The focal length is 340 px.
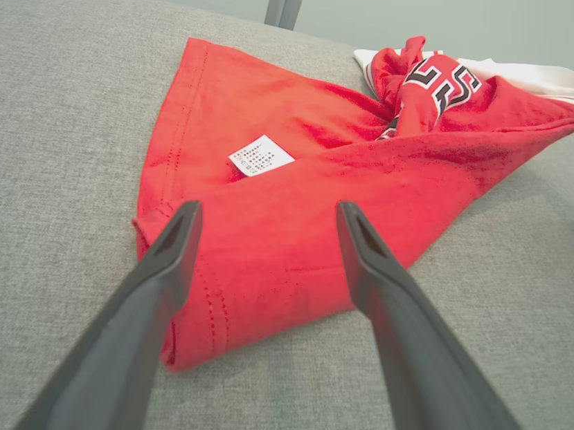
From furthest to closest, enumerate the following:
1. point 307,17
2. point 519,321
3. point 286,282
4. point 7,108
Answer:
point 307,17
point 519,321
point 7,108
point 286,282

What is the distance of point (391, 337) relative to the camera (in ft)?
0.241

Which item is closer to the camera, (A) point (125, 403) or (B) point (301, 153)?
(A) point (125, 403)

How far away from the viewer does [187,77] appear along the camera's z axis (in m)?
0.229

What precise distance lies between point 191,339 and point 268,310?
0.107ft

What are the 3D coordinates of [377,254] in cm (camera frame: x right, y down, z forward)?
(2.3, 1.0, 9.0)

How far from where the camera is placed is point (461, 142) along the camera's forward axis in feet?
0.703

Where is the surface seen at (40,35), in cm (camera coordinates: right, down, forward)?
(-18.1, -13.2, 22.2)

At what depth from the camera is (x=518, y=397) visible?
6.94 inches

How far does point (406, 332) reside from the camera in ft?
0.230

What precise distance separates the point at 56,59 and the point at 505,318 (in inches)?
12.61

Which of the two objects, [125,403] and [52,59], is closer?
[125,403]

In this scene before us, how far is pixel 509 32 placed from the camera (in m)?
0.797

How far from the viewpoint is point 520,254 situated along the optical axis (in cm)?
23.0

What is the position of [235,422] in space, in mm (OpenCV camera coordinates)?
(-19, 79, 130)

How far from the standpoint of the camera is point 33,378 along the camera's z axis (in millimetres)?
114

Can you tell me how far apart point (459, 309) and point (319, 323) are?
0.082 m

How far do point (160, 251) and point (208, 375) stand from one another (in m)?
0.075

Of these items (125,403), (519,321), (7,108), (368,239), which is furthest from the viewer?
(519,321)

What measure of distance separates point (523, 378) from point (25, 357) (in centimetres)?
22.7

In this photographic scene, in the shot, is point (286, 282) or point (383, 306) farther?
point (286, 282)

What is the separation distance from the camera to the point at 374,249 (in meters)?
0.091

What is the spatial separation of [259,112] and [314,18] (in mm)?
597
